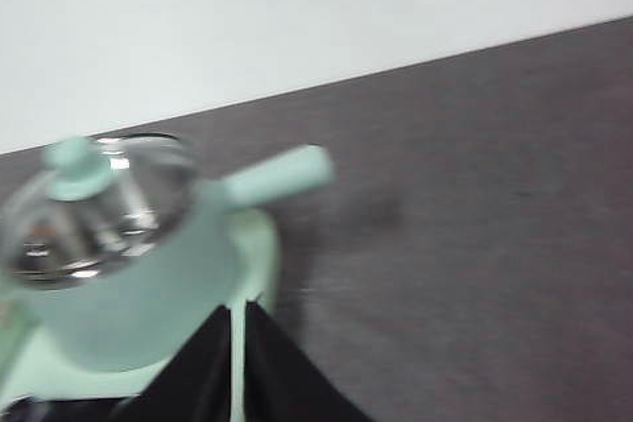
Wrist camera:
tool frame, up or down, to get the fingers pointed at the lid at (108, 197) down
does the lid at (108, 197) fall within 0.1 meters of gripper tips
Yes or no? no
